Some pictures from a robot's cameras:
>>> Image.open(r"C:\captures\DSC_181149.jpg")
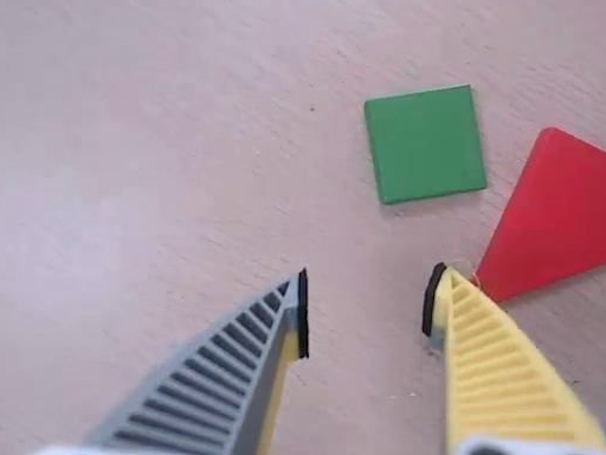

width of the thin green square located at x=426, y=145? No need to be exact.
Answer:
About 4 cm.
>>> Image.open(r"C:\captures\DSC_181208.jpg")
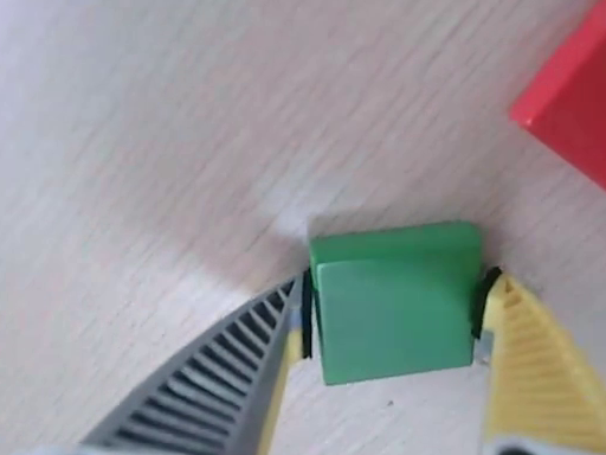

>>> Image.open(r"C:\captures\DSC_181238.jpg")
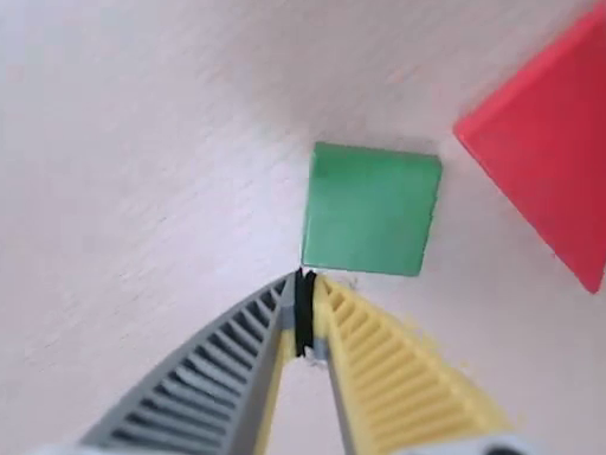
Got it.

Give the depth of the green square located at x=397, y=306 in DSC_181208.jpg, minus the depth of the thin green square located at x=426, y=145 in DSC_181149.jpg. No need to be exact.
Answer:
-5 cm.
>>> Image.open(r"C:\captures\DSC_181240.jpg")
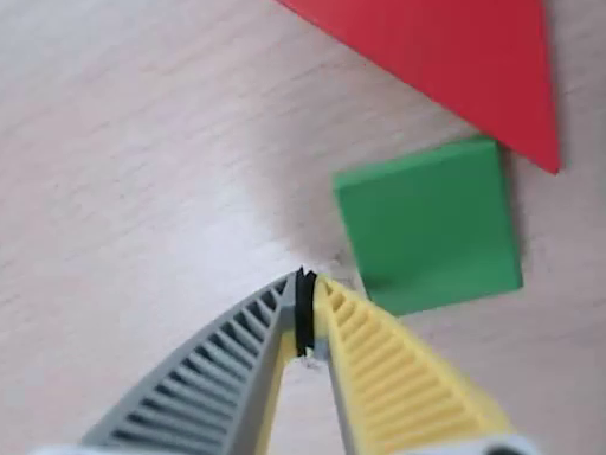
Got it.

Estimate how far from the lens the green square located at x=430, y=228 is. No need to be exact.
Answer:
About 12 cm.
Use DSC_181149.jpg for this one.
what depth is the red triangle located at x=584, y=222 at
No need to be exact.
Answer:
About 19 cm.
